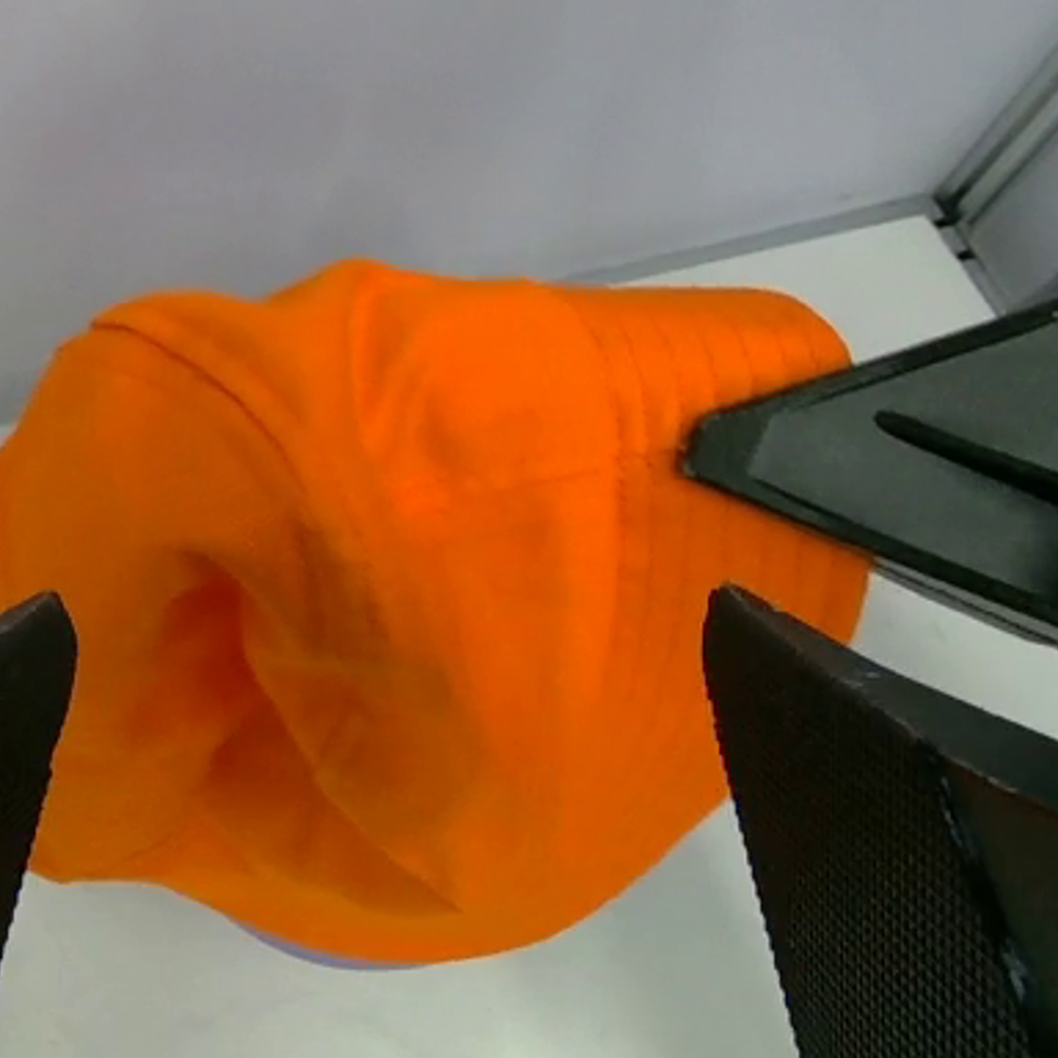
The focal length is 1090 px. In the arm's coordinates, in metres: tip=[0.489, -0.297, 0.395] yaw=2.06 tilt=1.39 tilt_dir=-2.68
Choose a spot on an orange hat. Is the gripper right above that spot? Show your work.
Orange hat: pixel (447, 491)
Spot straight below the gripper: (274, 924)
Error right in the image ≈ 0.013 m
Error up in the image ≈ 0.024 m
Image right, in the arm's axes = (cos(yaw), sin(yaw)) = (cos(2.06), sin(2.06)) = (-0.470, 0.883)
Image up, in the arm's axes = (-sin(yaw), cos(yaw)) = (-0.883, -0.470)
Move = error right × image right + error up × image up = 0.013 × (-0.470, 0.883) + 0.024 × (-0.883, -0.470) = (-0.027, 0.000) m
New position = tip + move = (0.489, -0.297) + (-0.027, 0.000) = (0.462, -0.297) m
Distance to move = √((-0.027)² + 0.000²) = 0.027 m
Lined up (within 0.02 m)? 0.027 ≥ 0.02, so no
